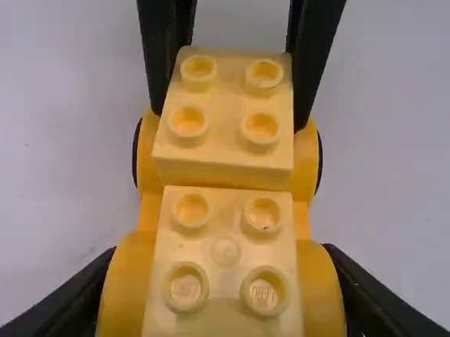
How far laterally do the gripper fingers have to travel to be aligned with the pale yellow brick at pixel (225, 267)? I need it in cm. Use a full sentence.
To be in line with the pale yellow brick at pixel (225, 267), the fingertips should slide 0.1 centimeters right.

